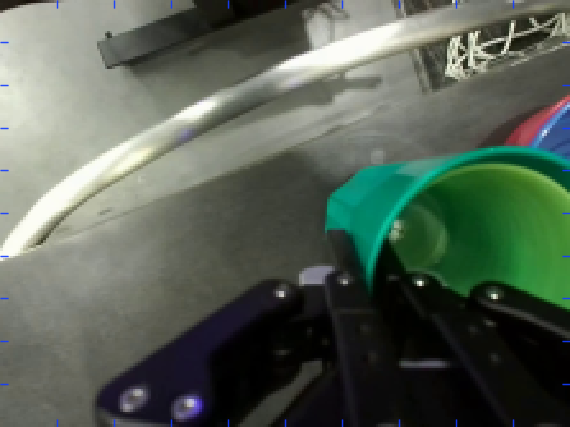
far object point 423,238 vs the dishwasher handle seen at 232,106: dishwasher handle seen at 232,106
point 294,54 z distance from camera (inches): 41.6
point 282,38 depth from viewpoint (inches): 41.3
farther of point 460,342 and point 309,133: point 309,133
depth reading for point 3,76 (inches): 41.9
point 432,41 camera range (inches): 13.0
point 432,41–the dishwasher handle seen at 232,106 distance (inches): 6.3
